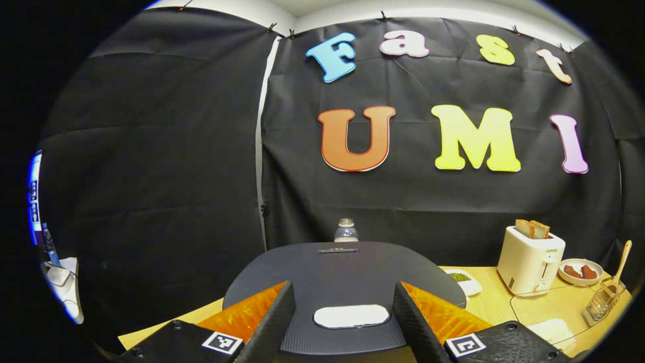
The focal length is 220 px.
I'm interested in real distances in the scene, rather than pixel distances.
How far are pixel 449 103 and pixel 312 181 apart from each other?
62.9cm

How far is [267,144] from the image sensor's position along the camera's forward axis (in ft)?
2.951

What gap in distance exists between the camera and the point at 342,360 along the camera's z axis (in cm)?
7.7

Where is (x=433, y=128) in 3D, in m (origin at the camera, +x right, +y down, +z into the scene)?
(0.381, -0.227, 0.653)

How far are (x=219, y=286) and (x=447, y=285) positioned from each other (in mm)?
910

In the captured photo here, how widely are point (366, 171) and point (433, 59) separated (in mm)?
626

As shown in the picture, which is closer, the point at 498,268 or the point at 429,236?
the point at 498,268

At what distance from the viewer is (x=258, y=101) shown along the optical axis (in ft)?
2.976

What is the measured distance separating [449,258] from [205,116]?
1121 millimetres

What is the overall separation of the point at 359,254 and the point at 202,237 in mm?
732

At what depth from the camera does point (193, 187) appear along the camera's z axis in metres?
0.715

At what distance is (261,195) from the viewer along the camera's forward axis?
91.4 centimetres

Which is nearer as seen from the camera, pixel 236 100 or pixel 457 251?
pixel 457 251

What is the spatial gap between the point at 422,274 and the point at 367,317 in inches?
3.40

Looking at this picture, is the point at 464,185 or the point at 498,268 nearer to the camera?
the point at 498,268

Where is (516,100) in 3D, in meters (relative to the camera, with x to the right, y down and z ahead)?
(0.710, -0.402, 0.495)

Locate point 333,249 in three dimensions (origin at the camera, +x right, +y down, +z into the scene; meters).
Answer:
(0.012, 0.099, 0.261)

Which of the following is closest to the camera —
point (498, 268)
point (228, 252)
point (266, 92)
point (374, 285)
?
point (374, 285)

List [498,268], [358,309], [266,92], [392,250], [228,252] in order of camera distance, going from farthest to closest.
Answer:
[266,92], [228,252], [498,268], [392,250], [358,309]

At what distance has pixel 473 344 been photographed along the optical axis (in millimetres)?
41

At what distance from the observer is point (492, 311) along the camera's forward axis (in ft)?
0.764

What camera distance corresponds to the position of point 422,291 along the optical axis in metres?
0.110

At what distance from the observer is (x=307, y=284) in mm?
167
